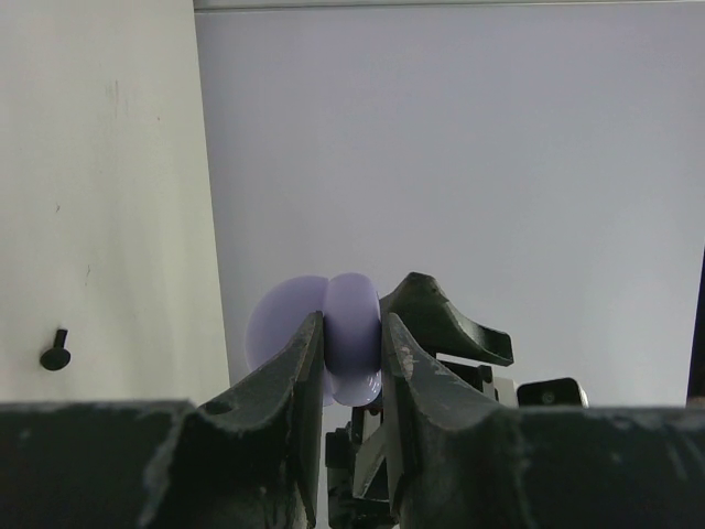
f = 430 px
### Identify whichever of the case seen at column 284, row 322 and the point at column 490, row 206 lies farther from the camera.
point at column 490, row 206

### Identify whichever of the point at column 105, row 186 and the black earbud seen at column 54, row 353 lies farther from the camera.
point at column 105, row 186

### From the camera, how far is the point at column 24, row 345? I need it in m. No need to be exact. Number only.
0.27

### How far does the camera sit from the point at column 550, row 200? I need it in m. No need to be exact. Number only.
0.77

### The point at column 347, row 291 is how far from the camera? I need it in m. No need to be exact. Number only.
0.15

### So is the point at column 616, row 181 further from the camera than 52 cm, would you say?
yes

